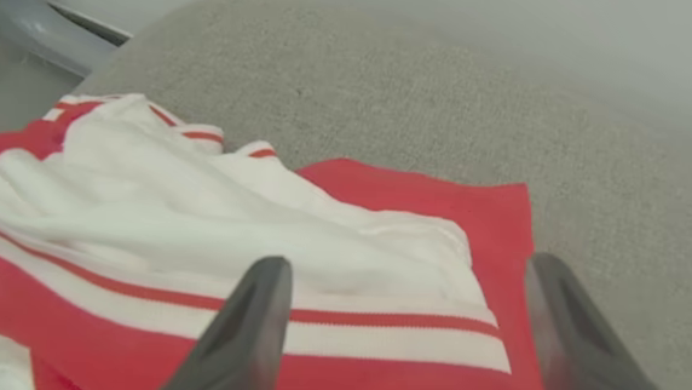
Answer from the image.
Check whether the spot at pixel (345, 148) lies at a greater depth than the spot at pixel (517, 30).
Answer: No
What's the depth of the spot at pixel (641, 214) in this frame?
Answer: 11.0 inches
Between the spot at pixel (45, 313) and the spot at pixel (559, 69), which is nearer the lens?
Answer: The spot at pixel (45, 313)
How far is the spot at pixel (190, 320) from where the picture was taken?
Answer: 6.6 inches
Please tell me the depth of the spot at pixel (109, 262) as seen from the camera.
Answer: 6.8 inches
